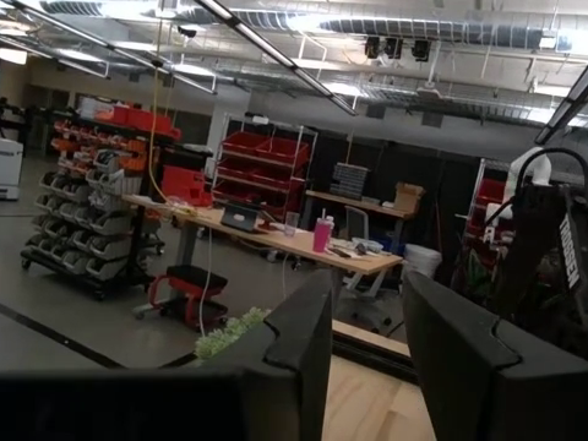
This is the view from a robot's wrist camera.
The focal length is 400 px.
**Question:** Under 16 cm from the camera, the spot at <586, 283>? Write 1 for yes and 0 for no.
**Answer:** 0

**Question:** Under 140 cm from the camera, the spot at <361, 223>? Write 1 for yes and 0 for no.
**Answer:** 0

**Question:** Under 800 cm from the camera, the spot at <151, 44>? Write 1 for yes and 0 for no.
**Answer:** 1

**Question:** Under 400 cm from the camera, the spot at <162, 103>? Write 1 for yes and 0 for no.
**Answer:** 0

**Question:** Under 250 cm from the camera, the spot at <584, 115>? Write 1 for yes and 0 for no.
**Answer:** 0

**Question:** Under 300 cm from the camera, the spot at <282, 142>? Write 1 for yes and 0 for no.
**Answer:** 0

